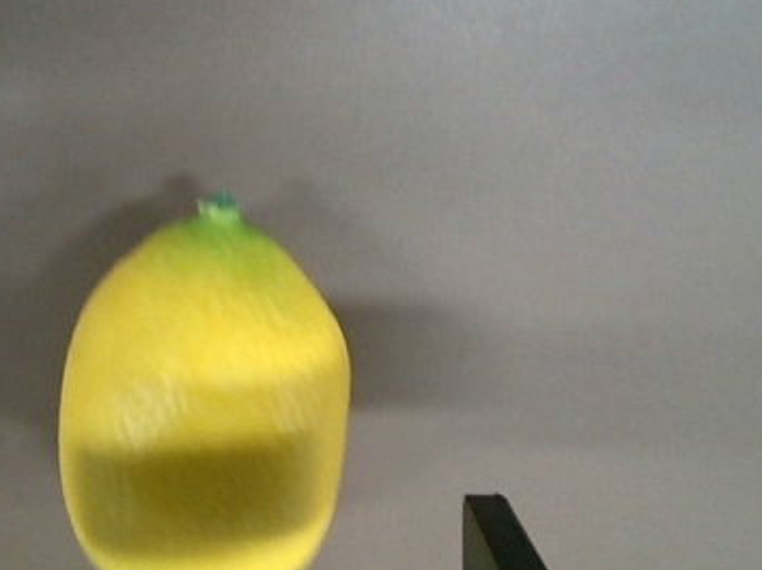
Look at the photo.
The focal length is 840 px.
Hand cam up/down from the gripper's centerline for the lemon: Up.
